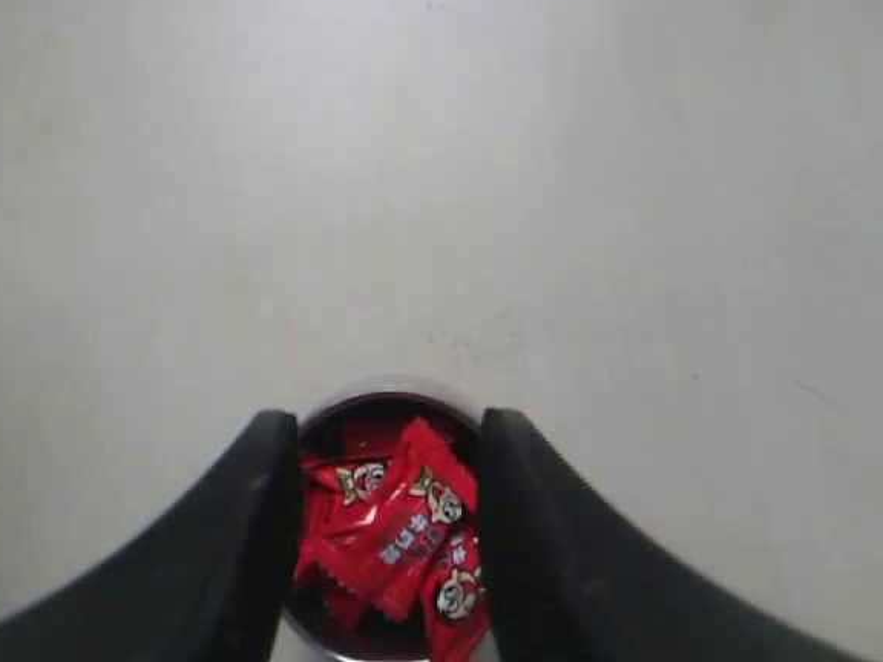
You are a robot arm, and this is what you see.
What left/right and up/down correction puts the red candy @ (451, 593) dead ahead of the jaws? Right: 0.6 inches and down: 2.5 inches
Depth estimate for the red candy @ (451, 593), please. ~7.0 inches
